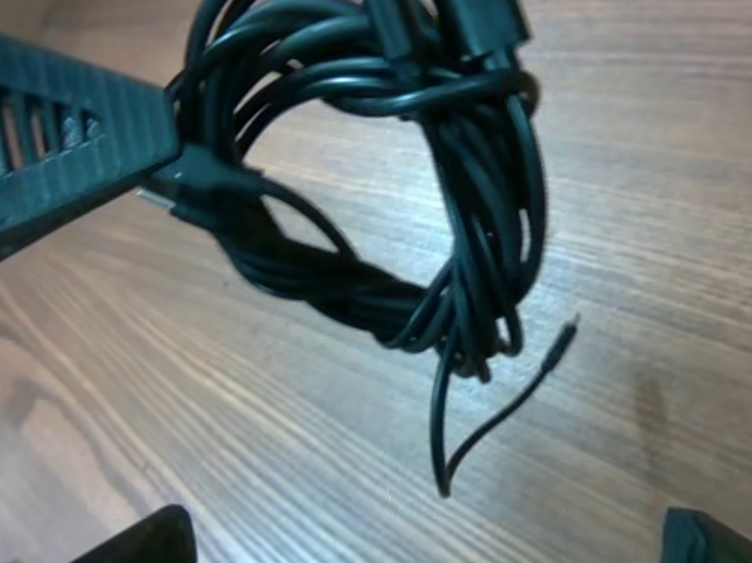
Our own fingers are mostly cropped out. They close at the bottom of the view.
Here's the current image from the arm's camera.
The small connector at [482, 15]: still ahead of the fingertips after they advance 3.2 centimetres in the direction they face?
Yes
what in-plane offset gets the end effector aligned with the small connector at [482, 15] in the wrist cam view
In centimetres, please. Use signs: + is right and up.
(0.8, 7.6)
